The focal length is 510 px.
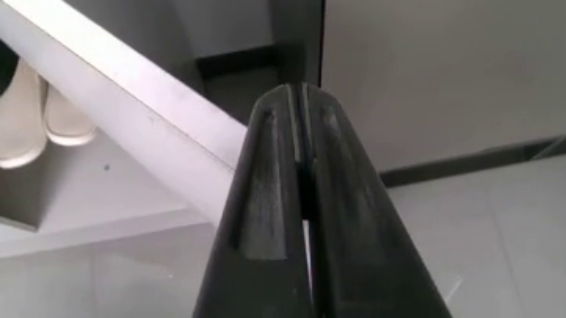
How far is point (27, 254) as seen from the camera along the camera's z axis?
3.471 feet

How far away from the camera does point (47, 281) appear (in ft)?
3.436

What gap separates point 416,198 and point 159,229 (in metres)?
0.530

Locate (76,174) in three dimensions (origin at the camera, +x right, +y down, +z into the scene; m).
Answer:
(-0.368, 0.028, 0.894)

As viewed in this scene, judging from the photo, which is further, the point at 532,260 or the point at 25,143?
the point at 532,260

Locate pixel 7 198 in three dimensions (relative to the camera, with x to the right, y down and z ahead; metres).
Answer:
(-0.482, 0.069, 0.875)

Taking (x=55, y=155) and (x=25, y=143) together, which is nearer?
(x=25, y=143)

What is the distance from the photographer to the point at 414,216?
1041 millimetres

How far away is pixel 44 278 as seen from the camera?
104.8 centimetres

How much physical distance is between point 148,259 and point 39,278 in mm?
231

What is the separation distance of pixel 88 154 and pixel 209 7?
0.337m

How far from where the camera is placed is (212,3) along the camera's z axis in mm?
871

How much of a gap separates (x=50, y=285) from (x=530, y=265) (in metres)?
0.961

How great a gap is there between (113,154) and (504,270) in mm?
770

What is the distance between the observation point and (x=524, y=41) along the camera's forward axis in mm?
494

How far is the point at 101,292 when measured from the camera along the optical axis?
104.1 cm

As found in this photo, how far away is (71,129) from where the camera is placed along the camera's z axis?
63.2cm

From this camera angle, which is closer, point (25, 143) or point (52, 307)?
point (25, 143)

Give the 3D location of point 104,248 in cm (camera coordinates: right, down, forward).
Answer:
(-37.1, 18.5, 105.5)

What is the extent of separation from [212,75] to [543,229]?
2.457 ft

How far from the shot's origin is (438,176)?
3.420ft
